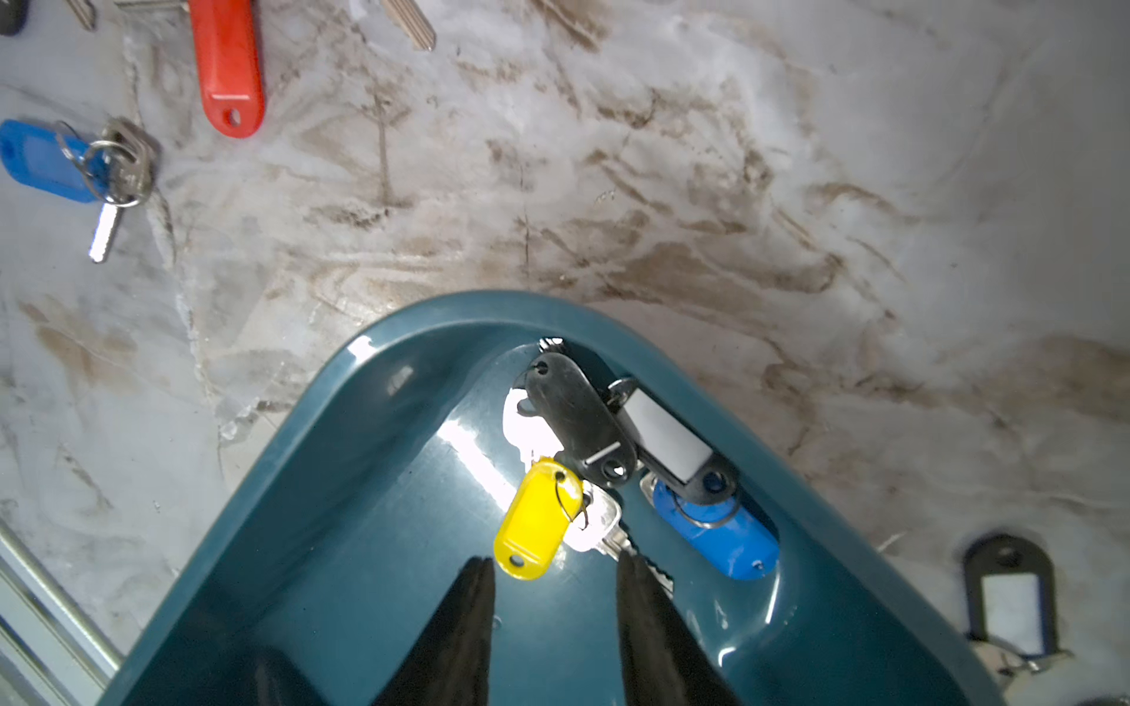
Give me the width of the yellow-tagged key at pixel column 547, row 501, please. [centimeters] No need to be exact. Around 2 centimeters
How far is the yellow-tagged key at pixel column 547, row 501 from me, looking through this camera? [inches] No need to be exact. Around 5 inches
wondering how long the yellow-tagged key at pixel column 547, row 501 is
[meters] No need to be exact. Around 0.04 meters
